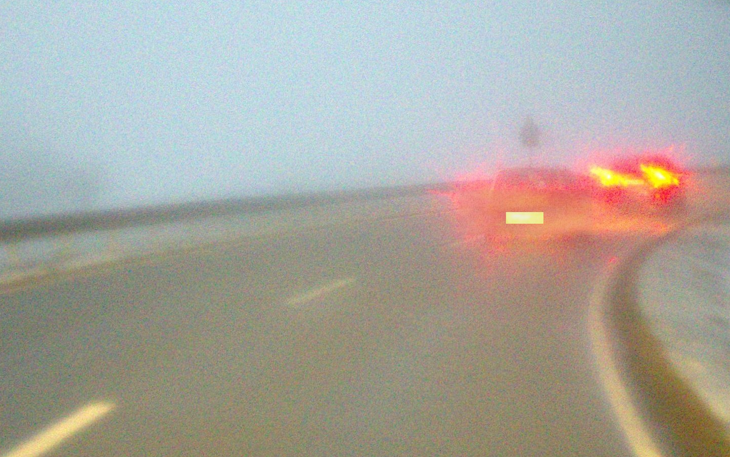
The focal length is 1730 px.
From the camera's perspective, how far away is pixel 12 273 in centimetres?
2066

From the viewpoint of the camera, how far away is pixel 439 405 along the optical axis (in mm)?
11219

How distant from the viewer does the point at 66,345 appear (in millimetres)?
14372

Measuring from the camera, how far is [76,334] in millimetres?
14773

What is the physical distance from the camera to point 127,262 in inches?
950

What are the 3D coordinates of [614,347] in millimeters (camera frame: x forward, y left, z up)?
(14755, -2125, -1009)

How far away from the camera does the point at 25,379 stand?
12.1m

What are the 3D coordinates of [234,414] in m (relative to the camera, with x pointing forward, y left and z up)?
(10.54, 0.79, -1.12)

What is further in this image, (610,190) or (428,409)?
(610,190)

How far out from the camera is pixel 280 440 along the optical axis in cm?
978

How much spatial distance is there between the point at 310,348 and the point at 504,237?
620 inches

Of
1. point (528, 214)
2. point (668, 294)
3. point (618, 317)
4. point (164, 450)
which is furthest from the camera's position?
point (528, 214)

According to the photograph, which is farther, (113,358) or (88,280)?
(88,280)

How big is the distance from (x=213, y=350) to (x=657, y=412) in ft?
13.1

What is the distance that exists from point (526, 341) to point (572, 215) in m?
14.9

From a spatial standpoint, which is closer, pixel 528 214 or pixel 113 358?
pixel 113 358

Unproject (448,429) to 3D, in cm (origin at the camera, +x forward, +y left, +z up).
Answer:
(1031, -50, -119)

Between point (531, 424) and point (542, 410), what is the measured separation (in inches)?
21.2

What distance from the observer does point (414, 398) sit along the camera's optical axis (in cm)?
1140

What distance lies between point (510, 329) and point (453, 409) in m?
5.11

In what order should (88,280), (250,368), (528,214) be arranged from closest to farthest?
1. (250,368)
2. (88,280)
3. (528,214)

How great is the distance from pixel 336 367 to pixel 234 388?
1.18 m

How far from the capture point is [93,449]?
30.8 feet
